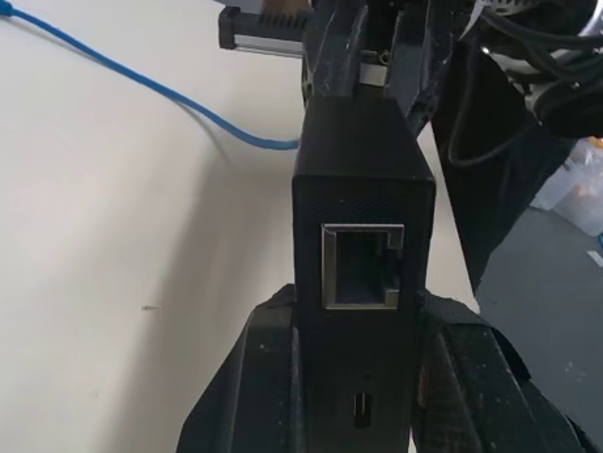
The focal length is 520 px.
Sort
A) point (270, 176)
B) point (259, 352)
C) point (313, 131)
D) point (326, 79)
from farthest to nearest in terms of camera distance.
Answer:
point (270, 176) > point (326, 79) > point (313, 131) > point (259, 352)

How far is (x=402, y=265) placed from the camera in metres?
0.078

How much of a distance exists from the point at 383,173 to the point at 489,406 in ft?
0.115

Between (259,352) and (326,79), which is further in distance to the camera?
(326,79)

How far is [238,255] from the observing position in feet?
0.819

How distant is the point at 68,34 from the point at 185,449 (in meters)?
0.391

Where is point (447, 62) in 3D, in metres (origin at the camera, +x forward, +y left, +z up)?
(0.140, -0.039, 0.044)

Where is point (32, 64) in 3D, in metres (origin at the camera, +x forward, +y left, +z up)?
(0.335, 0.171, 0.102)

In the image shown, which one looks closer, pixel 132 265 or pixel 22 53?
pixel 132 265

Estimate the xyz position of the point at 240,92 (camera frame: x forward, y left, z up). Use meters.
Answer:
(0.402, 0.046, 0.102)

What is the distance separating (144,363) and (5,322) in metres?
0.050

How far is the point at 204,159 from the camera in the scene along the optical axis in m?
0.314

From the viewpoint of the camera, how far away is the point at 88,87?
0.337 meters

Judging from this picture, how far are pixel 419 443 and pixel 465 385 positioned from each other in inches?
0.87

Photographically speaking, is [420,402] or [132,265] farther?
[132,265]

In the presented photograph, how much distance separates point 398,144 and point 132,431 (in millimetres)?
129

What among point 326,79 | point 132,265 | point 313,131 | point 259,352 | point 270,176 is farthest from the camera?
point 270,176

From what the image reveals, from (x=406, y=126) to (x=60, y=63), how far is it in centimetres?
31.9

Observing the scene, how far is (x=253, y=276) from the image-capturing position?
0.240 meters

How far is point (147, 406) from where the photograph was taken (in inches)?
6.72

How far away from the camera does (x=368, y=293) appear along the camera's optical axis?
0.079 meters

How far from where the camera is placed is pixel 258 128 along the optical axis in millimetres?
363

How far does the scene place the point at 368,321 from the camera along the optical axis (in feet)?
0.262
